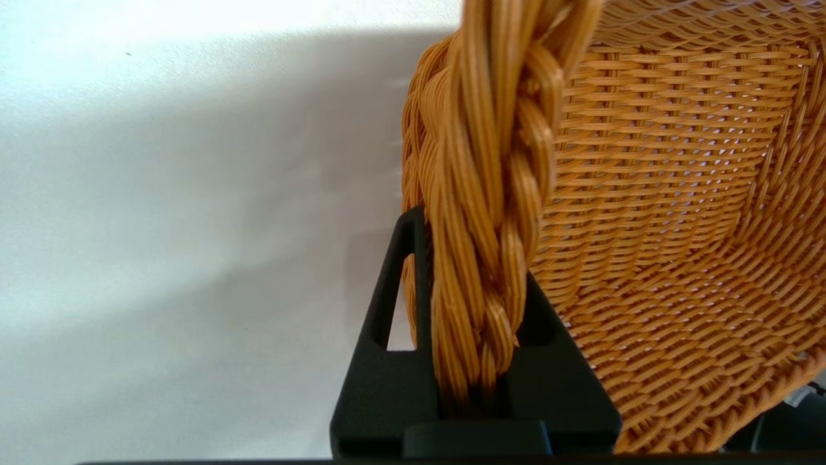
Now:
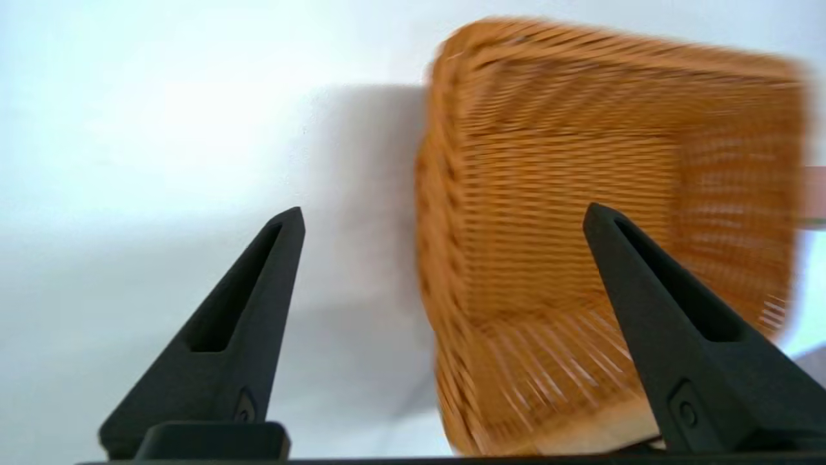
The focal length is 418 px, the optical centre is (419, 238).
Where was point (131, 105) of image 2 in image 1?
out of view
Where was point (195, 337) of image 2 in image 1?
on the gripper
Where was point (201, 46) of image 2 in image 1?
out of view
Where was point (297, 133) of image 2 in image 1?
[121, 45]
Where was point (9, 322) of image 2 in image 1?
out of view
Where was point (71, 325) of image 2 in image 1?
out of view
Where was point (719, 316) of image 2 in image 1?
on the gripper
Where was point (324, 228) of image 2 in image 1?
[213, 222]
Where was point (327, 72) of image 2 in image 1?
out of view
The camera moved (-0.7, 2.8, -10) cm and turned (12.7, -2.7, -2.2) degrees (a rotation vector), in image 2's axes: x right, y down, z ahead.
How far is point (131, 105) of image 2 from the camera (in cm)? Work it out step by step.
Same point in image 1: out of view, so can't triangulate
Depth by eye ≈ 18.8 cm
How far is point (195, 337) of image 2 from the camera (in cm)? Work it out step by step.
Same point in image 1: it moves with the camera, so can't triangulate
Depth by eye ≈ 7.7 cm
